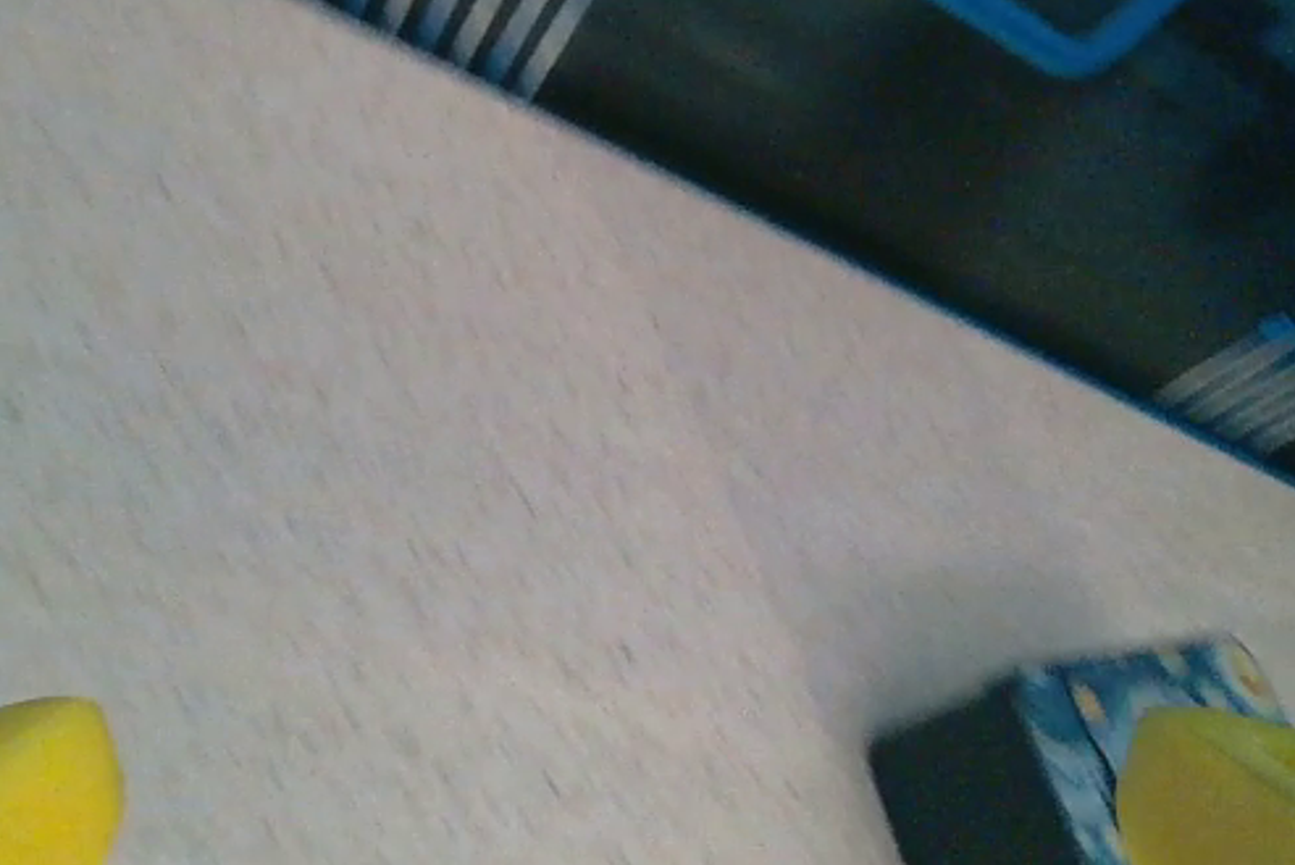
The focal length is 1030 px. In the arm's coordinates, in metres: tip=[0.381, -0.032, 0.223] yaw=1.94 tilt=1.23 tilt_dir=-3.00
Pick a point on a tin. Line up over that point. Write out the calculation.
Tin: at (1023, 832)
Spot straight below the gripper: below the picture
Error right in the picture ≈ 0.253 m
Error up in the picture ≈ 0.068 m
Picture right, in the arm's axes = (cos(yaw), sin(yaw)) = (cos(1.94), sin(1.94)) = (-0.361, 0.933)
Picture up, in the arm's axes = (-sin(yaw), cos(yaw)) = (-0.933, -0.361)
Move = error right · picture right + error up · picture up = 0.253 · (-0.361, 0.933) + 0.068 · (-0.933, -0.361) = (-0.155, 0.212) m
Target = tip + move = (0.381, -0.032) + (-0.155, 0.212) = (0.226, 0.180) m
Distance to move = √((-0.155)² + 0.212²) = 0.263 m
Already lined up (within 0.02 m)? 0.263 ≥ 0.02, so no
